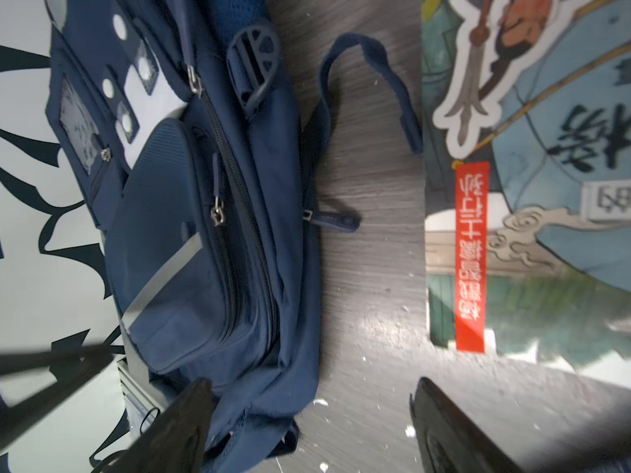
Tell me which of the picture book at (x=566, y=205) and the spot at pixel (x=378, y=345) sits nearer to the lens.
The picture book at (x=566, y=205)
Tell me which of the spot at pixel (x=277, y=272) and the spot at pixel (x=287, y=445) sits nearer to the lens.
The spot at pixel (x=277, y=272)
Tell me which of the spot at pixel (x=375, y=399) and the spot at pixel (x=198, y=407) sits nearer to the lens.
The spot at pixel (x=198, y=407)
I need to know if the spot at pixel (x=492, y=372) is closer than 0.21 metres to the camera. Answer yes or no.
Yes
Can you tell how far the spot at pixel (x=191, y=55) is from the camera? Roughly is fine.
0.15 metres
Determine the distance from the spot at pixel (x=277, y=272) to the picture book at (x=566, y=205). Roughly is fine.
0.13 metres
